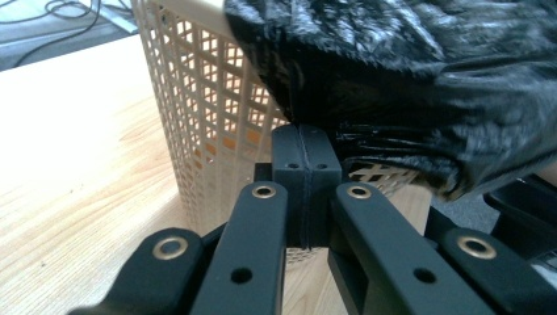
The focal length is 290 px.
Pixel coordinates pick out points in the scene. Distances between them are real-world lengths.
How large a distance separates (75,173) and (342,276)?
1.116 ft

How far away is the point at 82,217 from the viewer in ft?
0.932

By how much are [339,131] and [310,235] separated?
0.157ft

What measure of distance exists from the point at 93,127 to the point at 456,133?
400mm

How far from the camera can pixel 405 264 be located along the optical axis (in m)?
0.054

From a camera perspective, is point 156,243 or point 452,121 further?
point 452,121

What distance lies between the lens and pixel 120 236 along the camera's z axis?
28.0 cm

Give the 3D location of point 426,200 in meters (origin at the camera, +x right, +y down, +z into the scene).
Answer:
(0.217, 0.063, 0.418)

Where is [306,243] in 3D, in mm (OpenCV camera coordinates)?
(9, 28, 94)

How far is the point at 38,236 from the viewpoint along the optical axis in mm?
262

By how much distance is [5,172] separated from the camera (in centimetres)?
29.8

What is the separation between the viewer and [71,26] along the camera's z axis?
5.343ft

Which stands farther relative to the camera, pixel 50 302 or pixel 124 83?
pixel 124 83

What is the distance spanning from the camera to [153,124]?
0.394m

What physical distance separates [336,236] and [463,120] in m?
0.075

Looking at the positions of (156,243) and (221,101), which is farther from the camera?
(221,101)

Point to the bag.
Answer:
(396,85)

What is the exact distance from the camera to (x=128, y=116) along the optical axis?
1.291ft
